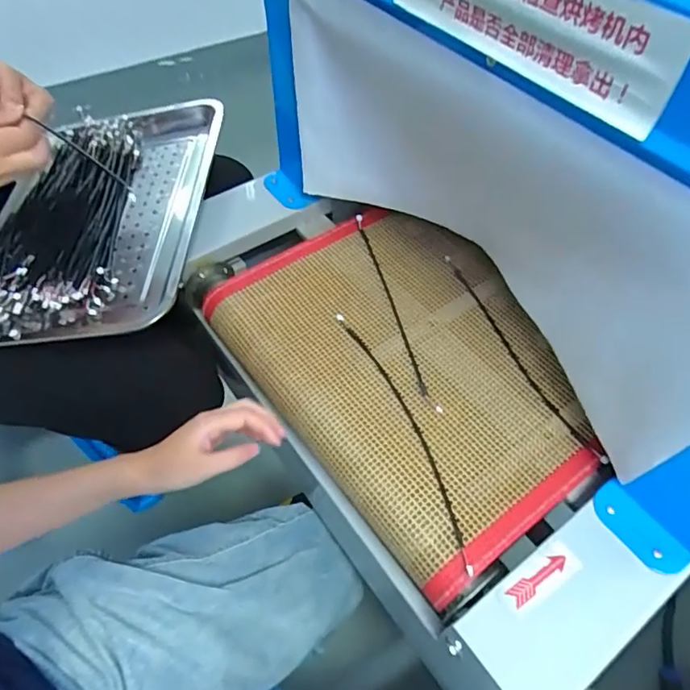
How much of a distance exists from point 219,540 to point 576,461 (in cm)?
37.4

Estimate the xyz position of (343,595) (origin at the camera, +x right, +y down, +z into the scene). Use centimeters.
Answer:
(-0.1, 28.5, 60.8)

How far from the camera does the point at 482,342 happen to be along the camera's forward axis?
1.847 feet

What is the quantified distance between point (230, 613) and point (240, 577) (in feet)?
0.110

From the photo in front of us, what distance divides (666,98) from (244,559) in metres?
0.529

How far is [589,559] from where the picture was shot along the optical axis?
0.423 m

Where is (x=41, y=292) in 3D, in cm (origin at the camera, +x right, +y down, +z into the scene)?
(-33.8, -5.9, 59.5)

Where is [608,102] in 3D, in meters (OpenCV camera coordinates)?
(0.151, -0.139, 0.306)

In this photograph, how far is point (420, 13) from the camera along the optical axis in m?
0.388

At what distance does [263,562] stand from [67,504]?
212 millimetres

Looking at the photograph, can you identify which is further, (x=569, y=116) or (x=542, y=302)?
(x=542, y=302)

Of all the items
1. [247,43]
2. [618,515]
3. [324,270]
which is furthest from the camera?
[247,43]

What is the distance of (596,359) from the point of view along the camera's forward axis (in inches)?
18.13

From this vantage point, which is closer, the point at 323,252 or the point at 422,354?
the point at 422,354

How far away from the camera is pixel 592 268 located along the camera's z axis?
412 mm

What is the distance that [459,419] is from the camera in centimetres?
50.9

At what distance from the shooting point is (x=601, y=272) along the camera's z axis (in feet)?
1.329

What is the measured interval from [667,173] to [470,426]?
0.280m

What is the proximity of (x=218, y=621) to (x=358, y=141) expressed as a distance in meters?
0.507

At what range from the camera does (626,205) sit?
0.336 meters

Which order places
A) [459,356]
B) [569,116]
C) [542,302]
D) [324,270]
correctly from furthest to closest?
[324,270]
[459,356]
[542,302]
[569,116]

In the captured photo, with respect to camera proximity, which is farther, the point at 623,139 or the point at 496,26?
the point at 496,26

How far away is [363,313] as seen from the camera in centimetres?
57.9
